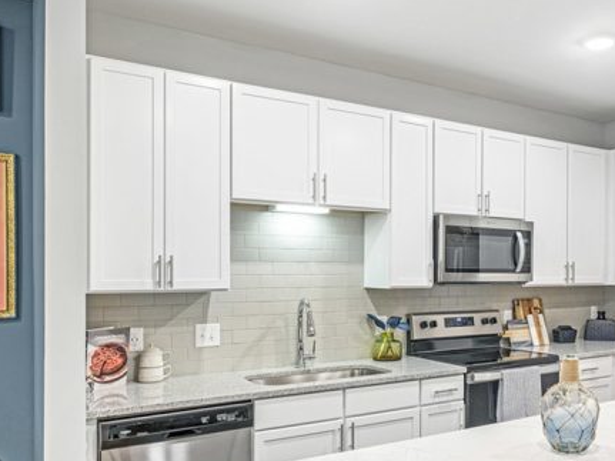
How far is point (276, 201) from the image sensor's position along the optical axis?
351 centimetres

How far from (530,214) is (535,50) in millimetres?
1136

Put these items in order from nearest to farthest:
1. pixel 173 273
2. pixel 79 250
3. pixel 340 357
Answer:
pixel 79 250 < pixel 173 273 < pixel 340 357

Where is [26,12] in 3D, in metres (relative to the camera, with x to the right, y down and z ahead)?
(-1.20, -0.96, 3.41)

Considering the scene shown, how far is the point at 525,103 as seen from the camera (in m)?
4.69

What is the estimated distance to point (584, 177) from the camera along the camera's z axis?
14.9 ft

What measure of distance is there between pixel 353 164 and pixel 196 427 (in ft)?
5.26

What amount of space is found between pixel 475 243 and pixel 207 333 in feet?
5.46

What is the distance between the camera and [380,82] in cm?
423

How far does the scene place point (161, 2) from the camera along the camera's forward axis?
11.0 ft

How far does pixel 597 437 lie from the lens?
205 cm

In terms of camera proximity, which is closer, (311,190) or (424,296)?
(311,190)

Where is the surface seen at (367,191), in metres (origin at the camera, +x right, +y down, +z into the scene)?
(0.35, -0.21, 3.74)

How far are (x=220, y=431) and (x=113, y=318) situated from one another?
2.81 ft

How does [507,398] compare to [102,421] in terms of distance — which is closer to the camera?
[102,421]

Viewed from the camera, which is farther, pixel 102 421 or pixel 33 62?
pixel 33 62

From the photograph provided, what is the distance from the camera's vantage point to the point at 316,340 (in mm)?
3901

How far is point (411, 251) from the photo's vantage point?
388 centimetres

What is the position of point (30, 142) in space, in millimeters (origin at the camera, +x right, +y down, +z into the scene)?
(-1203, -382, 3386)

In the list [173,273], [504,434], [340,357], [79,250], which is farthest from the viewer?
[340,357]

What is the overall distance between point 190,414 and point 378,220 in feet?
5.20

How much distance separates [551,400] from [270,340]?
212 cm

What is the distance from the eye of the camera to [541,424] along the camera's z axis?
214 centimetres
